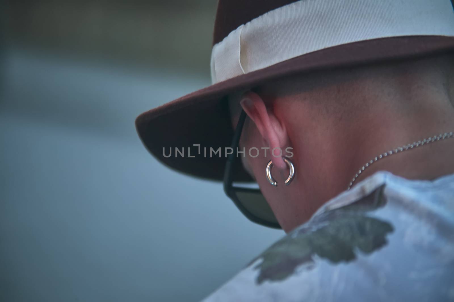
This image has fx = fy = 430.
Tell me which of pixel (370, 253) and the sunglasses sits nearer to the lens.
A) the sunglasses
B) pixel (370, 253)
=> B
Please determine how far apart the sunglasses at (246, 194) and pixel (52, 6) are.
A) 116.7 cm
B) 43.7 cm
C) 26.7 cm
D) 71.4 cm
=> C
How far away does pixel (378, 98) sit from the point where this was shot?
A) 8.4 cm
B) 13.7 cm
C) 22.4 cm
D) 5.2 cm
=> C
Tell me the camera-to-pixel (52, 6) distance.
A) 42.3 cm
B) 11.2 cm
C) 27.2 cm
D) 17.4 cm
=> A
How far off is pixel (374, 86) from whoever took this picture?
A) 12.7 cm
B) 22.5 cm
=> B
